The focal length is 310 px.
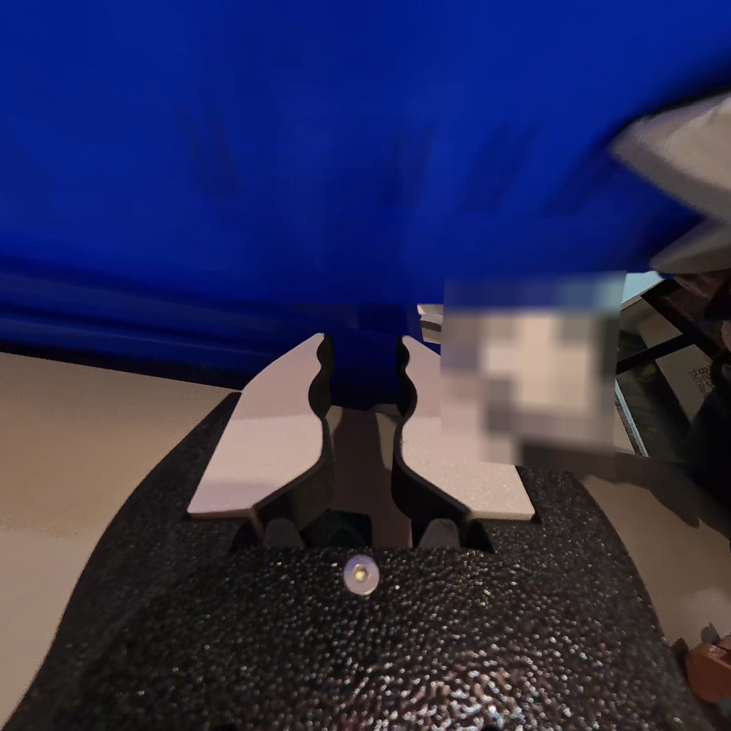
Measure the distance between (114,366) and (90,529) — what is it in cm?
7.2

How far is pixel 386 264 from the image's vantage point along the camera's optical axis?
0.337ft

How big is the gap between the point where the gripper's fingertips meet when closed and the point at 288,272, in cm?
5.0

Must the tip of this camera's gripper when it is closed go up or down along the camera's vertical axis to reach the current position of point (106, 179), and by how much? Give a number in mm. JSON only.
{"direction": "up", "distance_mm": 35}

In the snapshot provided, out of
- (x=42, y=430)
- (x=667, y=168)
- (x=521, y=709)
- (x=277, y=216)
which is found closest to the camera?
(x=521, y=709)

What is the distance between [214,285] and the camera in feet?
0.364

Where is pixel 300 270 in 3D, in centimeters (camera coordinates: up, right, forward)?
(3.2, -2.2, 10.4)

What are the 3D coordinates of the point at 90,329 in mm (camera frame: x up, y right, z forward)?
(15, -112, 124)

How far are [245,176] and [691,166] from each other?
3.72 inches

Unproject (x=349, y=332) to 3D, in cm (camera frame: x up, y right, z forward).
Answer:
(1.5, -0.7, 14.0)

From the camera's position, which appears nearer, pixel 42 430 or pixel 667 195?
pixel 667 195

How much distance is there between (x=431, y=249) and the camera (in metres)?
0.098

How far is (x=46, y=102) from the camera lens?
6.0cm

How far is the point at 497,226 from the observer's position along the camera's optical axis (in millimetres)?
89

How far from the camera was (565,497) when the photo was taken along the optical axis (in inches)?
2.55

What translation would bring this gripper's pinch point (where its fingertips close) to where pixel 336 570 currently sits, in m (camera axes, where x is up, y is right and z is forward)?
(-0.044, -0.004, -0.093)

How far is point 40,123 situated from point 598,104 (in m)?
0.114

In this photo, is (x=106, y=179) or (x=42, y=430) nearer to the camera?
(x=106, y=179)

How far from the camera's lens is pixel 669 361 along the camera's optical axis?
198.2 centimetres

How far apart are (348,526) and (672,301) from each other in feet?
2.399

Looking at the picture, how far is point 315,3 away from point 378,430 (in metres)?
0.163

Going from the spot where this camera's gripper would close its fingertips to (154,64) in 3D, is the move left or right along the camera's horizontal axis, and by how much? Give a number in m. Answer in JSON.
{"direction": "left", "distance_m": 0.037}

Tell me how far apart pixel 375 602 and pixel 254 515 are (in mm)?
29

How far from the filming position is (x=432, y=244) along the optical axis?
0.314 feet

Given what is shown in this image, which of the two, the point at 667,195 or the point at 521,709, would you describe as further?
the point at 667,195

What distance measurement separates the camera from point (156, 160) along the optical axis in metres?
0.071

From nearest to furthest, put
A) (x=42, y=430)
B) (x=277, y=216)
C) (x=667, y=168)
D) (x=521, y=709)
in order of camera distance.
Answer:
(x=521, y=709) → (x=667, y=168) → (x=277, y=216) → (x=42, y=430)
